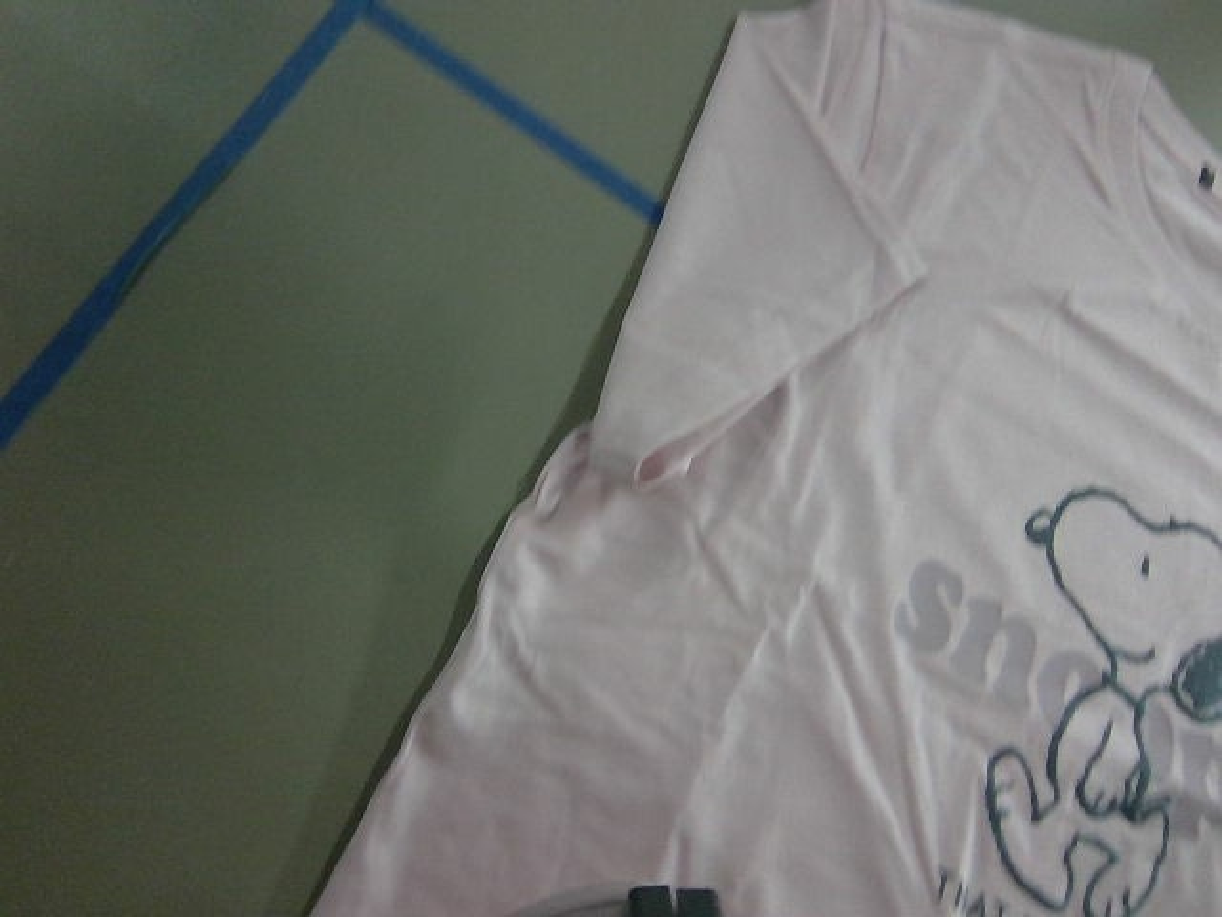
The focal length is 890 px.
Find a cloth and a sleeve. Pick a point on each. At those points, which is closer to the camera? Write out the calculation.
Cloth: pixel (846, 629), depth ~ 33.5 cm
Sleeve: pixel (774, 256), depth ~ 37.3 cm
Compare the depths: 33.5 < 37.3
Answer: cloth
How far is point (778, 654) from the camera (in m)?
0.326
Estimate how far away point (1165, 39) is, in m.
0.475
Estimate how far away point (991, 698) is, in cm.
34.3
